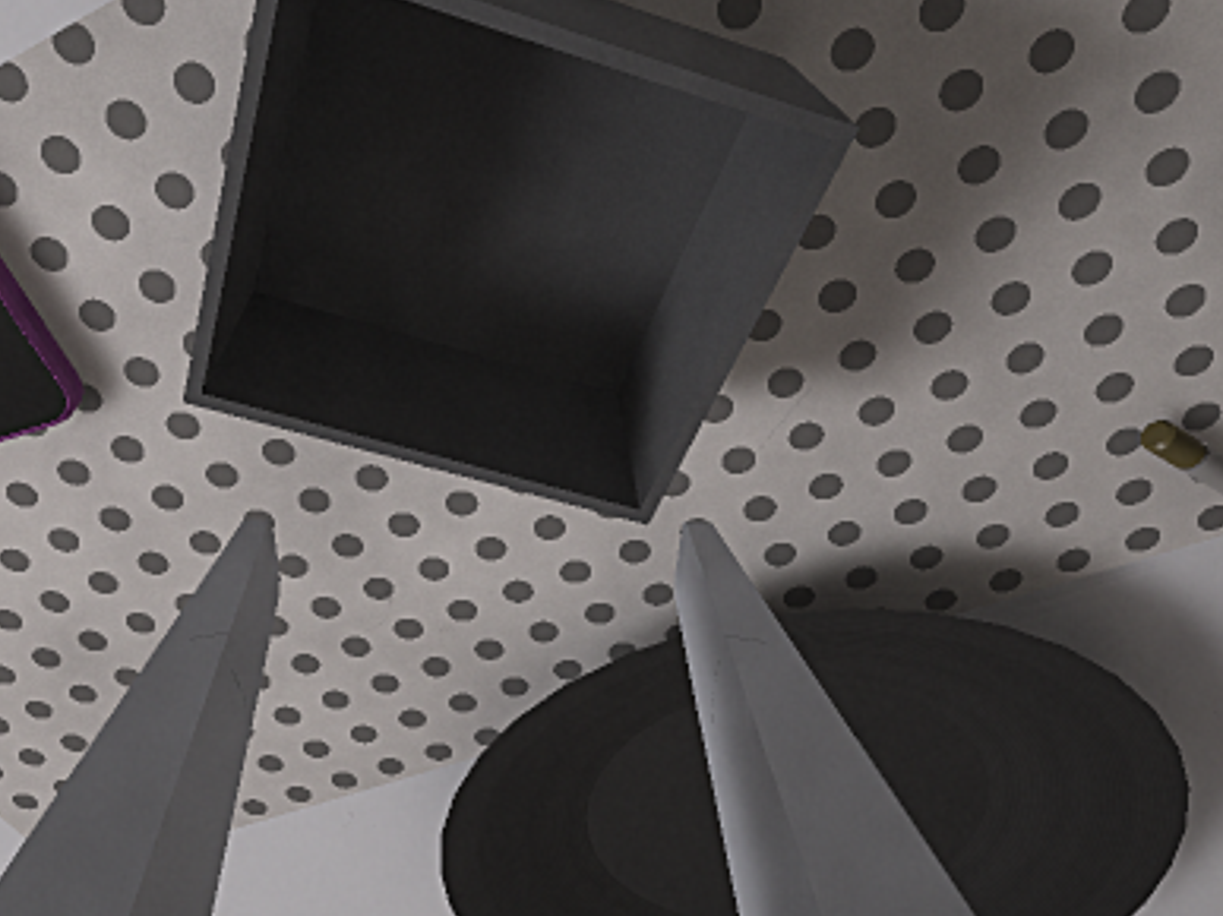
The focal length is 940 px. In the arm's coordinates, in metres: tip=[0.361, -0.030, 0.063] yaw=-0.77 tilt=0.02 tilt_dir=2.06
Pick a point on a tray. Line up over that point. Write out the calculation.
Tray: at (494, 216)
Where the gripper would land: (488, 218)
Error right in the image ≈ 0.002 m
Error up in the image ≈ 0.001 m
Image right, in the arm's axes = (cos(yaw), sin(yaw)) = (cos(-0.77), sin(-0.77)) = (0.718, -0.696)
Image up, in the arm's axes = (-sin(yaw), cos(yaw)) = (0.696, 0.718)
Move = error right * image right + error up * image up = 0.002 * (0.718, -0.696) + 0.001 * (0.696, 0.718) = (0.002, -0.001) m
Goal = tip + move = (0.361, -0.030) + (0.002, -0.001) = (0.363, -0.031) m
Distance to move = sqrt(0.002^2 + (-0.001)^2) = 0.002 m
Lined up already (within 0.02 m)? 0.002 < 0.02, so yes
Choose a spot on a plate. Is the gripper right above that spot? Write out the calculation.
Plate: at (937, 715)
Where the gripper would land: (488, 218)
Error right in the image ≈ 0.146 m
Error up in the image ≈ -0.169 m
Image right, in the arm's axes = (cos(yaw), sin(yaw)) = (cos(-0.77), sin(-0.77)) = (0.718, -0.696)
Image up, in the arm's axes = (-sin(yaw), cos(yaw)) = (0.696, 0.718)
Move = error right * image right + error up * image up = 0.146 * (0.718, -0.696) + (-0.169) * (0.696, 0.718) = (-0.013, -0.223) m
Goal = tip + move = (0.361, -0.030) + (-0.013, -0.223) = (0.348, -0.253) m
Distance to move = sqrt((-0.013)^2 + (-0.223)^2) = 0.223 m
Lined up (within 0.02 m)? 0.223 >= 0.02, so no
